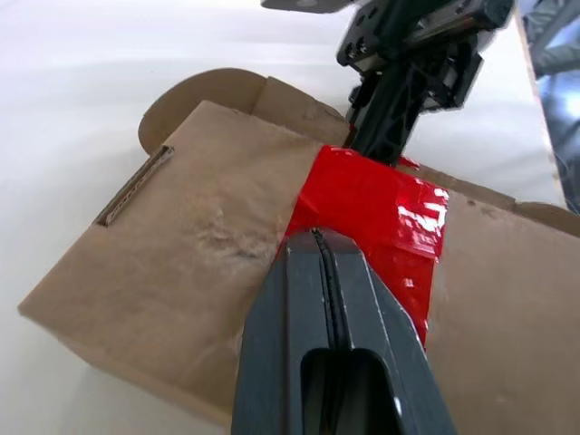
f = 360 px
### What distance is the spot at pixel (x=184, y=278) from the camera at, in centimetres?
Its depth is about 9.5 cm.

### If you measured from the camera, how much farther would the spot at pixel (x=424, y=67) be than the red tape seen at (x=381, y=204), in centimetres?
My estimate is 3.6 cm.

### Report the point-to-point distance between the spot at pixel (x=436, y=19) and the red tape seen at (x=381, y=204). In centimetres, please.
About 8.1 cm, straight-line.

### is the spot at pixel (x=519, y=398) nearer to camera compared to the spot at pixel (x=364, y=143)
yes

